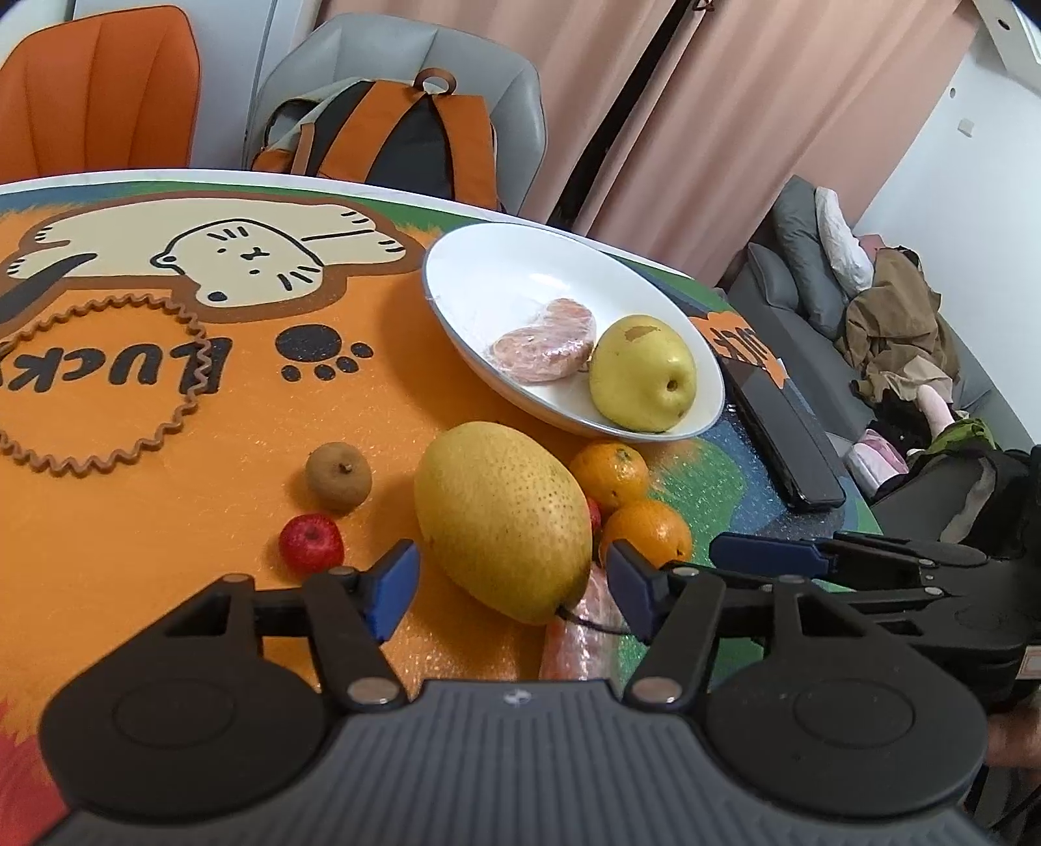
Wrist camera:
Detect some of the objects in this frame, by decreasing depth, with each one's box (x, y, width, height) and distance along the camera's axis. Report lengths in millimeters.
- orange black backpack: [252, 68, 249, 142]; 585 mm
- gray chair: [243, 14, 303, 200]; 555 mm
- black smartphone: [719, 357, 127, 155]; 347 mm
- white bowl: [423, 223, 301, 219]; 314 mm
- sausage: [488, 299, 107, 85]; 280 mm
- green apple: [589, 315, 108, 118]; 240 mm
- orange fruit: [569, 442, 81, 75]; 219 mm
- orange fruit: [599, 499, 95, 70]; 196 mm
- brown round fruit: [304, 443, 68, 70]; 176 mm
- sausage: [539, 564, 84, 121]; 164 mm
- red berry: [278, 513, 66, 61]; 156 mm

